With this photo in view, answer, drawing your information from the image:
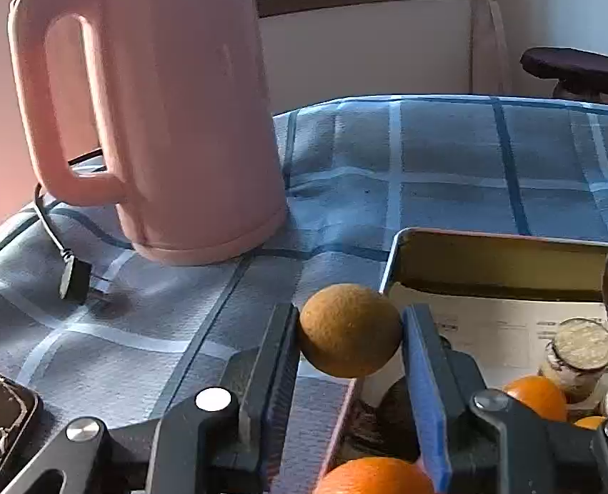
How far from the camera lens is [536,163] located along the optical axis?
0.352 metres

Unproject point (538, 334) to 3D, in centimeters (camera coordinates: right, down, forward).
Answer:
(13.2, 5.3, 22.2)

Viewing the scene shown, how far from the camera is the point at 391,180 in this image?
0.369 metres

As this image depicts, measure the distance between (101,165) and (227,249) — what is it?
0.698 ft

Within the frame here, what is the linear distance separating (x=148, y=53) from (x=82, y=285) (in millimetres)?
156

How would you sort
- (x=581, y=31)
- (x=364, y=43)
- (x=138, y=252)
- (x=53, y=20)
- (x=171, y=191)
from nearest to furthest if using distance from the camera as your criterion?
(x=53, y=20)
(x=171, y=191)
(x=138, y=252)
(x=364, y=43)
(x=581, y=31)

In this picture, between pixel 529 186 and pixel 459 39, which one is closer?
pixel 529 186

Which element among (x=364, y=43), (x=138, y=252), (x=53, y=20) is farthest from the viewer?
(x=364, y=43)

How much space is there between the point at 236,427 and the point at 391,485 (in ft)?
0.173

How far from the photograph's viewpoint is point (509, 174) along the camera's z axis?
0.353 m

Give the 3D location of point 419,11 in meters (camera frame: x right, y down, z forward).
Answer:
(0.506, -1.055, 1.727)

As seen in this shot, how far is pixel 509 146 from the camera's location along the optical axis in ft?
1.196

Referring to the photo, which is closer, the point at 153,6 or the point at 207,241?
the point at 153,6

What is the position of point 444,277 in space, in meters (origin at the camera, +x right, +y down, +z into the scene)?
(0.084, 0.019, 0.256)

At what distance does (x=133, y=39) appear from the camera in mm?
236

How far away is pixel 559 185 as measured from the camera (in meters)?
0.337

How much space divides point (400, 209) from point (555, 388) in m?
0.206

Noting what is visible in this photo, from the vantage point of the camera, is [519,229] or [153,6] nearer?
[153,6]

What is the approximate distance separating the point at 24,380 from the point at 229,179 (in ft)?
0.642

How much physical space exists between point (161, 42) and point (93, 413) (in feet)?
0.715

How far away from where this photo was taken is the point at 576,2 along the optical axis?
185.0 cm

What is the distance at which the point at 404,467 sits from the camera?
11.4 centimetres

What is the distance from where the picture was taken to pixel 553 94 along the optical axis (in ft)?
6.163
